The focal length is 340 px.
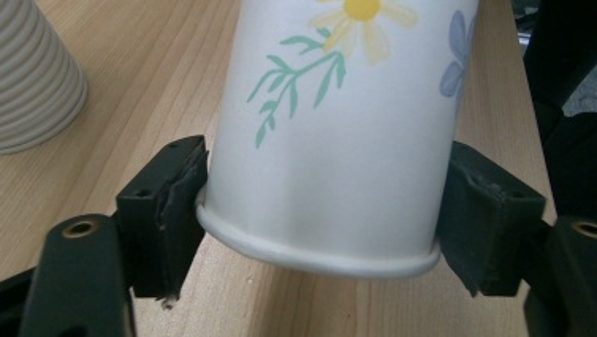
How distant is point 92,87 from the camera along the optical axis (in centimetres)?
19.7

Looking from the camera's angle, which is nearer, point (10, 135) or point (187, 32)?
point (10, 135)

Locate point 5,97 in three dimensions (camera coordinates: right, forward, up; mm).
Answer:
(-131, 150, 32)

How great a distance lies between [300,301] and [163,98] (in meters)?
0.132

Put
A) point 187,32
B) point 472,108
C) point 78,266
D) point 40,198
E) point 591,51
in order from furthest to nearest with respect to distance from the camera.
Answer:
1. point 591,51
2. point 187,32
3. point 472,108
4. point 40,198
5. point 78,266

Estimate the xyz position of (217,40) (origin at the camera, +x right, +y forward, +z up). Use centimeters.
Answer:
(-5.2, 21.8, 8.2)

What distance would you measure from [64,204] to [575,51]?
1.377ft

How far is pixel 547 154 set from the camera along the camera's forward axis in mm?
250

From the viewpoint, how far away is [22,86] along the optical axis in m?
0.154

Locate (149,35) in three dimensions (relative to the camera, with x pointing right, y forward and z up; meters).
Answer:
(-0.097, 0.220, 0.086)

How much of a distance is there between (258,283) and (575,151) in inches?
9.32

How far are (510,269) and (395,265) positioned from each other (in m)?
0.024

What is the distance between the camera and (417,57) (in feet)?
0.211

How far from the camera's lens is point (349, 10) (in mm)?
61

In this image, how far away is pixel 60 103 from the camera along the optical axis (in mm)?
174

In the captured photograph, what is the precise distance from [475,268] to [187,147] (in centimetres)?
7.5

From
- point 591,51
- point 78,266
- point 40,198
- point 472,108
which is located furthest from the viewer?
point 591,51

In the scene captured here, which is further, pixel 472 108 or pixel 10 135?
pixel 472 108

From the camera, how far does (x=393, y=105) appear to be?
64 mm

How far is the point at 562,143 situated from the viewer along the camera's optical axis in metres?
0.256

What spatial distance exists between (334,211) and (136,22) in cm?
22.4

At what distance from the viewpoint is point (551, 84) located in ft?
1.087

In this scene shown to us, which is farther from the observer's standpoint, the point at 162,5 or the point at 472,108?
the point at 162,5
